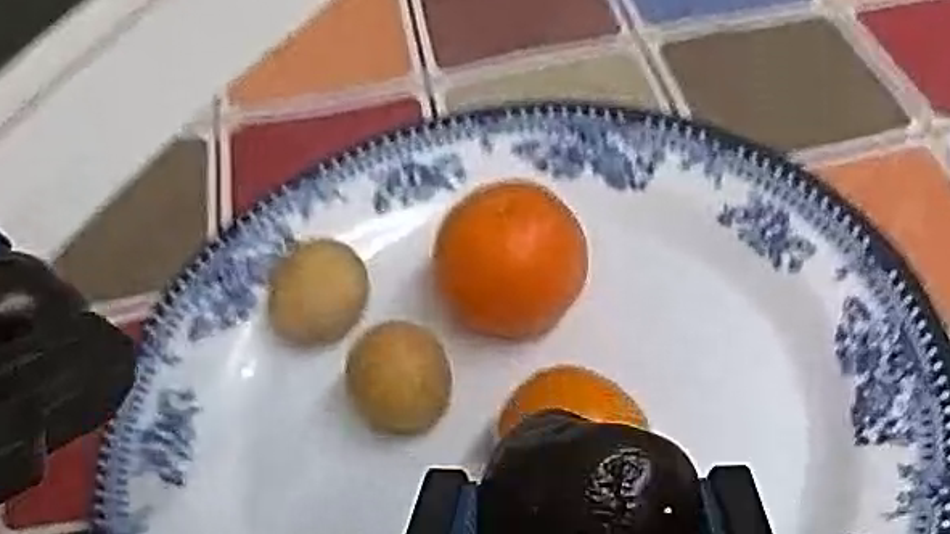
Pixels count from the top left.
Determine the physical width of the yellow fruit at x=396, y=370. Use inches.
1.0 in
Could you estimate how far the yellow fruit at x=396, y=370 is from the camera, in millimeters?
233 mm
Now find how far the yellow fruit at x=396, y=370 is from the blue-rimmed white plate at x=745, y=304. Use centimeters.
9.3 cm
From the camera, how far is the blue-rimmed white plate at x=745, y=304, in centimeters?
26.2 cm
